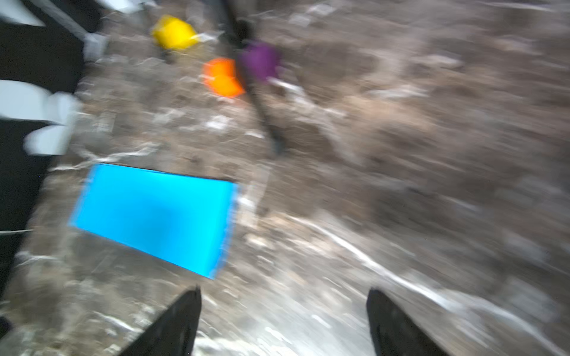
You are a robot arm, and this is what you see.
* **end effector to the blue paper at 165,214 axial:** 16.3 centimeters
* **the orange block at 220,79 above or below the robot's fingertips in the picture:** above
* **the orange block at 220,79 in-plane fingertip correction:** 8.0 centimeters to the left, then 8.3 centimeters up
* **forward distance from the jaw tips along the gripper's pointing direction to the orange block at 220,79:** 21.7 centimeters
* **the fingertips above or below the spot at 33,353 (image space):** above
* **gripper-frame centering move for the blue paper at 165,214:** 16.2 centimeters to the left, then 7.1 centimeters down
